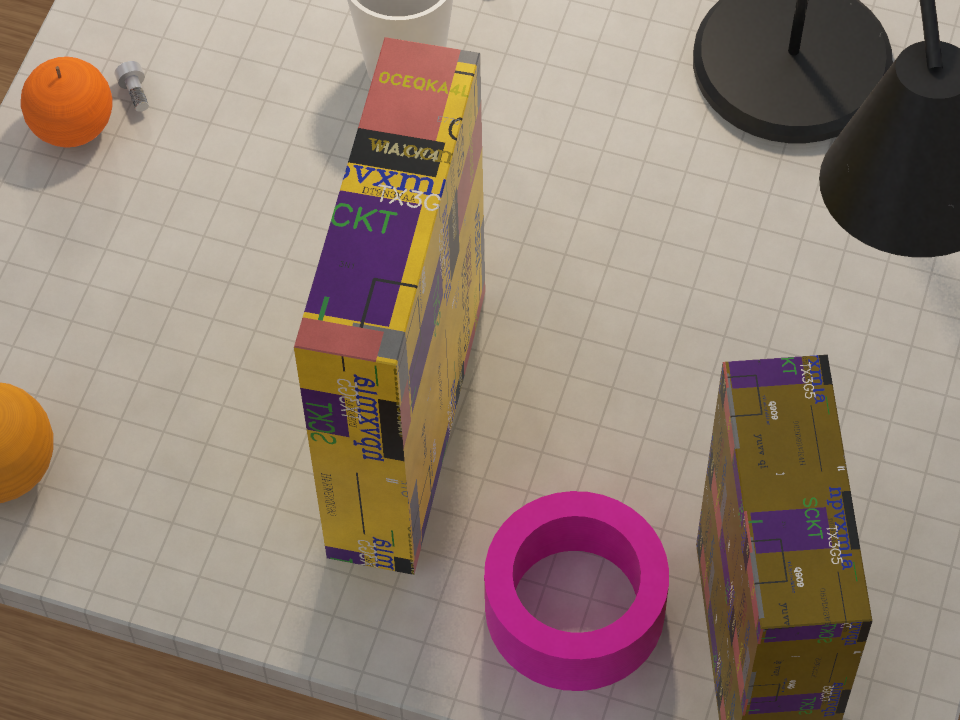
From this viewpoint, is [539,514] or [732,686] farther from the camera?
[539,514]

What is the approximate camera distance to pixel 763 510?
1266 millimetres

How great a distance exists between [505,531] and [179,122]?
0.406 meters

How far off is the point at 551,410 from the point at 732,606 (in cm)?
25.4

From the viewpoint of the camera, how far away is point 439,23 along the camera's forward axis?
63.52 inches

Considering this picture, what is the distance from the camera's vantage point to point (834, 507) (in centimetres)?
126.6

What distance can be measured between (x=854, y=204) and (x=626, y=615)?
11.73 inches

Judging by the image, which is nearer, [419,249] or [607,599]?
[419,249]

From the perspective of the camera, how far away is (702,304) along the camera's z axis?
1594 millimetres

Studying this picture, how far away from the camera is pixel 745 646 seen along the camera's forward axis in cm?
129.9

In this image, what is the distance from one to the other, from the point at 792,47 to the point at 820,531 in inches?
19.95

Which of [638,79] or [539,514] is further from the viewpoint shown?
[638,79]

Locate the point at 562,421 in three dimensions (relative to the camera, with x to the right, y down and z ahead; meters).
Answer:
(0.052, 0.039, 1.551)

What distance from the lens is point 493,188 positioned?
1642mm

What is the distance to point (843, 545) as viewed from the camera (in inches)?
49.41

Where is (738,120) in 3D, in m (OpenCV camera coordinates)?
(0.175, -0.162, 1.651)

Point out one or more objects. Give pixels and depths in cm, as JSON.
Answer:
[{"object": "box", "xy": [780, 546], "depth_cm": 125.5}]

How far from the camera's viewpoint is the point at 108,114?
1643 millimetres
